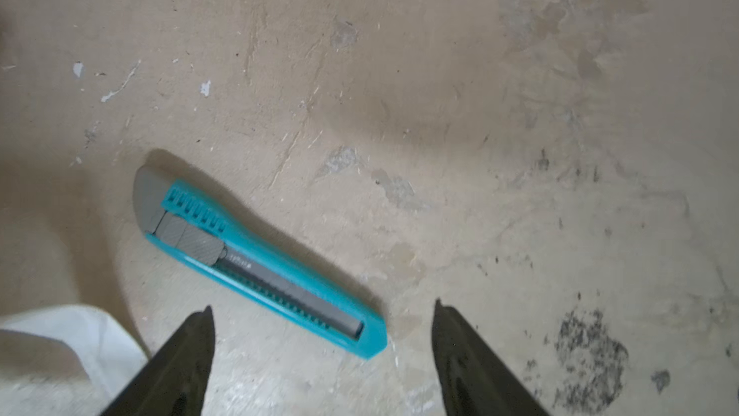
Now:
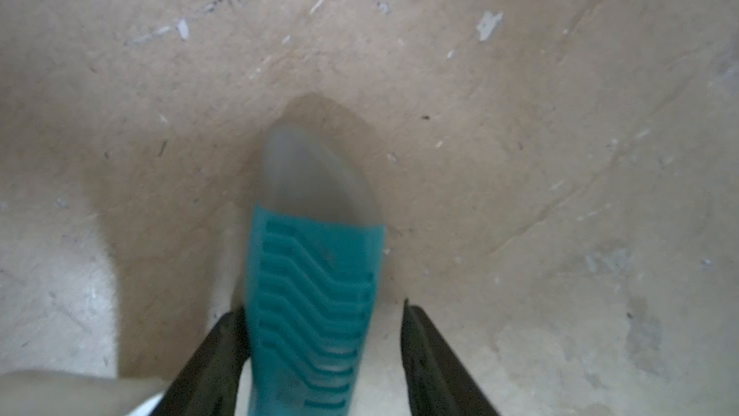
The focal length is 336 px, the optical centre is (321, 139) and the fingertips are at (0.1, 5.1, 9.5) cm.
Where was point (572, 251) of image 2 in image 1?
[316, 164]
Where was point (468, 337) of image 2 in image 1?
[285, 238]
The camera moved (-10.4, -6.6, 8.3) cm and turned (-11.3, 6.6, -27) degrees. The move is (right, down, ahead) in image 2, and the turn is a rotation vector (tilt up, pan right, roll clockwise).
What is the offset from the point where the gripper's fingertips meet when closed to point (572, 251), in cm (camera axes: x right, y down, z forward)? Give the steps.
Match in image 1: (316, 164)
Lens distortion: small
Without the rotation = (316, 164) rotated by (11.3, -6.6, 27) degrees = (283, 86)
Shift in x = 283 - 572 = -289 px
Pixels from centre = 283 - 321 = -38 px
Depth = (focal length * move right - pixels from centre * move ahead) / shift = (336 * (-10.4) - (-38) * 8.3) / (-289) = (-3494.4 - (-315.4)) / (-289) = -3179 / (-289) = 11.0 cm
Right of the camera ~ 8.2 cm
Down from the camera ~ 3.4 cm
From the fingertips = (right, down, depth) - fingertips = (8.2, 3.4, 11.0) - (0.1, 5.1, 9.5) = (8.1, -1.7, 1.5) cm
Between the fingers? no
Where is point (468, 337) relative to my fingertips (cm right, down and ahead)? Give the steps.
Match in image 1: (285, 238)
Lens distortion: small
Without the rotation = (285, 238) rotated by (11.3, -6.6, 27) degrees = (222, 137)
Shift in x = 222 - 468 = -246 px
Pixels from centre = 222 - 321 = -99 px
Depth = (focal length * move right - pixels from centre * move ahead) / shift = (336 * (-10.4) - (-99) * 8.3) / (-246) = (-3494.4 - (-821.7)) / (-246) = -2672.7 / (-246) = 10.9 cm
Right of the camera ~ 4.8 cm
Down from the camera ~ 6.0 cm
From the fingertips = (right, down, depth) - fingertips = (4.8, 6.0, 10.9) - (0.1, 5.1, 9.5) = (4.7, 0.9, 1.4) cm
Between the fingers? maybe
